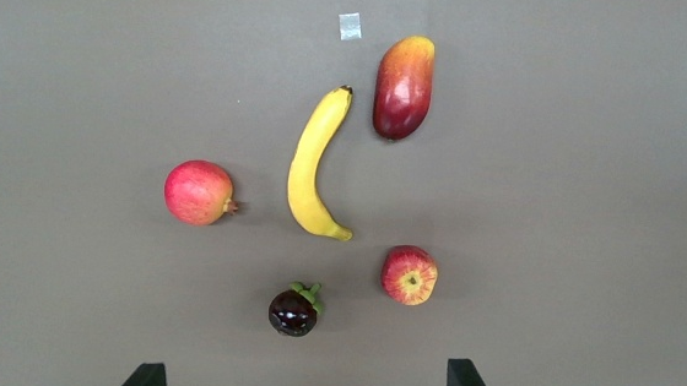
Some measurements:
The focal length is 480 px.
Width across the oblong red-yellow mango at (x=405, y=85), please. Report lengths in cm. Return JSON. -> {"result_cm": 6.5}
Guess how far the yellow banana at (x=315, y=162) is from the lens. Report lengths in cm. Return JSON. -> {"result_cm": 56.8}
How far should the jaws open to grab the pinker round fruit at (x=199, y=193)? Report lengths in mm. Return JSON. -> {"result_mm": 77}
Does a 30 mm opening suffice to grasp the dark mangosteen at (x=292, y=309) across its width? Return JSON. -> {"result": false}
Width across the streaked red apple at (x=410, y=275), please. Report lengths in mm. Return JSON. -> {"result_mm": 63}
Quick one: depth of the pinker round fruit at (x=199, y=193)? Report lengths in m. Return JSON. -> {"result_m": 0.537}
